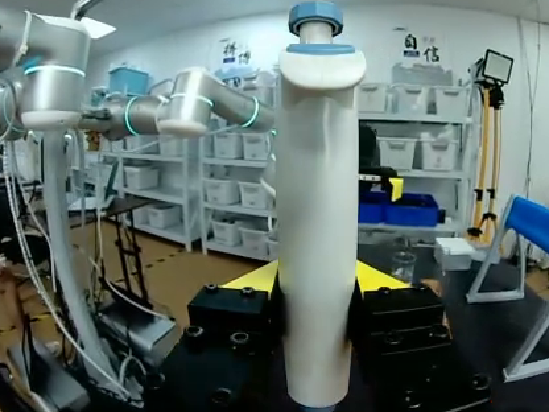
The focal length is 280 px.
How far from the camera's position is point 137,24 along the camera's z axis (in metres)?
2.778

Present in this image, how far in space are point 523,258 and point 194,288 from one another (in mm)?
2121

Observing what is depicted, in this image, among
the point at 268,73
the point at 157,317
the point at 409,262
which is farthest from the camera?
the point at 268,73

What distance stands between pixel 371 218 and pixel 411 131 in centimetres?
88.2

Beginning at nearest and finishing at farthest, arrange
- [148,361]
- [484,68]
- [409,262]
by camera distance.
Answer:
[409,262]
[148,361]
[484,68]

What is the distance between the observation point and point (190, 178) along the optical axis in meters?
2.969

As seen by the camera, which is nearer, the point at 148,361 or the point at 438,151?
the point at 148,361

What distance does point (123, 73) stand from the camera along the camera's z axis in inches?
113.71

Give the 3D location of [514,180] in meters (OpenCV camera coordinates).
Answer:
(2.265, -0.151, 1.929)

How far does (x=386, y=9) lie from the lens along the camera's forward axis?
2.092 meters

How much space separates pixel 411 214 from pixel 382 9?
2.034m

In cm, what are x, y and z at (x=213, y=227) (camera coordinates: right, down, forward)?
(-62.9, 23.1, 280.4)

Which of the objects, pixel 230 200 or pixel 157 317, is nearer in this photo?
pixel 157 317

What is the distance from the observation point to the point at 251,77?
2.246 meters

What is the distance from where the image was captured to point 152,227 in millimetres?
3088

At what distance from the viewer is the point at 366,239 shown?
7.673 feet

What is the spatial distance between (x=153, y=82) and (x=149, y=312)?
326.9cm

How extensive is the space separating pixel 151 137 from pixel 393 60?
285.5cm

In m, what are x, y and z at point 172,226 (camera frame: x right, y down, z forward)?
(-1.216, 0.270, 3.154)

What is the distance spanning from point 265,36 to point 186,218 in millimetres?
2117

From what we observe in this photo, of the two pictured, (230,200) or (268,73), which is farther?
(230,200)

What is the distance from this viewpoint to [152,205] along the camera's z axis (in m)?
3.168

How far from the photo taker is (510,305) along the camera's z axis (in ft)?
1.489
